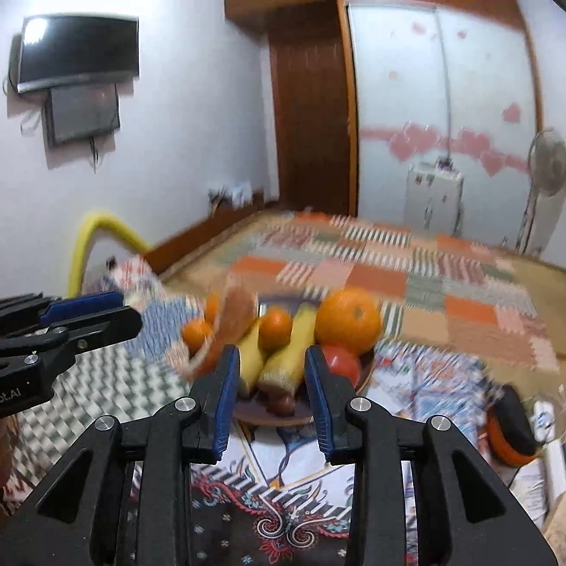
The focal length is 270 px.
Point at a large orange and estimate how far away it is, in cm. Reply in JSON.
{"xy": [348, 321], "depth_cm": 23.3}
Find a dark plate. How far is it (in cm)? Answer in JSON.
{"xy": [251, 411], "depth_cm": 21.3}
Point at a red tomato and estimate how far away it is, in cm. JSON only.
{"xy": [341, 362], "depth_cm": 20.7}
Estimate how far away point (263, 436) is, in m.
0.206
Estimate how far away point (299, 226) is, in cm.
120.9
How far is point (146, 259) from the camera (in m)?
0.811
